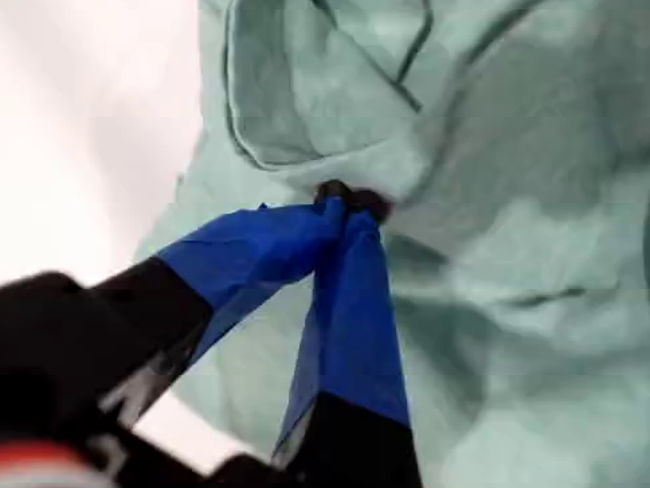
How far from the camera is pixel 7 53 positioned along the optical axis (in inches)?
12.23

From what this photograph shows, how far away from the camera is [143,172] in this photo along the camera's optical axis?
0.283m

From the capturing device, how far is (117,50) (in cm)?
28.4

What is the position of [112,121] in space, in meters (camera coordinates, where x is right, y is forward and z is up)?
(-0.092, 0.287, 0.053)

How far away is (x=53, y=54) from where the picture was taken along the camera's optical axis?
29.9 centimetres

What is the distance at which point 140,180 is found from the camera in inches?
11.16

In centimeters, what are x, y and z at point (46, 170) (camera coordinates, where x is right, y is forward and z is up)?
(-12.8, 30.5, 3.4)

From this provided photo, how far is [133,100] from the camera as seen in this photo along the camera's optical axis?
28.2cm

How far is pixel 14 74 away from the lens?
0.310m

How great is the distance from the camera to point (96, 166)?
0.293 meters

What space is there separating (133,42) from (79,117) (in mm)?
43

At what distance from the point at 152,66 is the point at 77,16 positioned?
1.84 inches

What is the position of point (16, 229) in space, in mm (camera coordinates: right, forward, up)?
(-146, 315, 7)

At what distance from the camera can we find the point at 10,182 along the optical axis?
31.5cm
